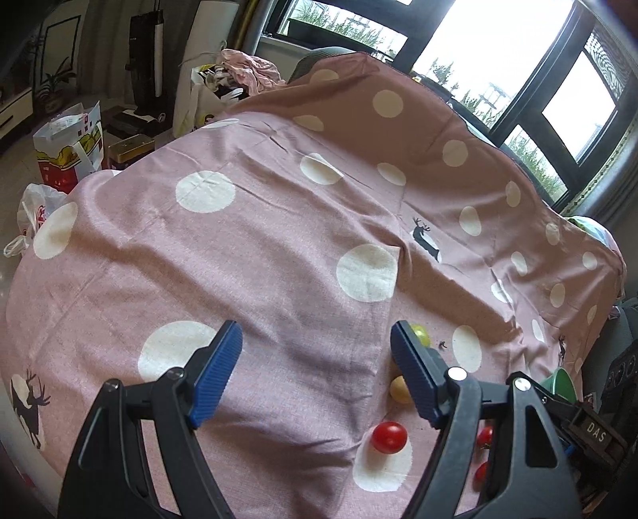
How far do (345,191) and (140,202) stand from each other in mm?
263

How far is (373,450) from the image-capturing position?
0.510 feet

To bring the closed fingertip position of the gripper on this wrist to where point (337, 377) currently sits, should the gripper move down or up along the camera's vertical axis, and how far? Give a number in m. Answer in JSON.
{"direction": "down", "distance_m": 0.052}

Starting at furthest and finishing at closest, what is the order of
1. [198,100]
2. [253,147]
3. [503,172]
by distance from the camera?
1. [503,172]
2. [198,100]
3. [253,147]

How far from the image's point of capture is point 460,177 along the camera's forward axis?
476 mm

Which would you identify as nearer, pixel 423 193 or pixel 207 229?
pixel 207 229

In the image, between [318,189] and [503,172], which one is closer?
[318,189]

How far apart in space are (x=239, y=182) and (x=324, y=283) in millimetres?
158

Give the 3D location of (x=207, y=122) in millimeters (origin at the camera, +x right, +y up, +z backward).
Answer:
(-252, 310, -441)

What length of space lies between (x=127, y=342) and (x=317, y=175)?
0.31m

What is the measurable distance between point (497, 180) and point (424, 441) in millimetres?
585

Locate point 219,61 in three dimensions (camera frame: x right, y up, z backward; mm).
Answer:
(-239, 476, -400)

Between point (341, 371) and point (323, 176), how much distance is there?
26.9cm

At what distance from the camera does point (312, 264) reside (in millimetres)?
239

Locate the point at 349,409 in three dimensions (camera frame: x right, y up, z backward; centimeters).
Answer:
(2.1, -10.4, -14.9)

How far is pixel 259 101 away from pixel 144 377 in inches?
20.48

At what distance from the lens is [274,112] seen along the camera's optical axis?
1.438ft

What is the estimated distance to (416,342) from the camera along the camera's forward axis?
9.4cm

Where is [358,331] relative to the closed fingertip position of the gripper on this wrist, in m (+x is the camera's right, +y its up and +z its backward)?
(0.032, -0.024, -0.066)

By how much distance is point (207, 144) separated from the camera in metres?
0.29

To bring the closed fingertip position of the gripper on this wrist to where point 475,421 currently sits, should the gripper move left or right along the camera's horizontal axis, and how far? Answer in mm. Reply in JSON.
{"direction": "right", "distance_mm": 46}

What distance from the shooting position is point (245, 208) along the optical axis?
0.25 meters

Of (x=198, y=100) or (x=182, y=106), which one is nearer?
(x=198, y=100)

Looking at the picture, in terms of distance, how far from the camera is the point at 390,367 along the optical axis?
214 millimetres

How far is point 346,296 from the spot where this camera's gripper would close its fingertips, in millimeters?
97

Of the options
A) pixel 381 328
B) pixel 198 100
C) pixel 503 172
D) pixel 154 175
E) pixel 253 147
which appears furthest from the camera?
pixel 503 172

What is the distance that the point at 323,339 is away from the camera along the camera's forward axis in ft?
0.63
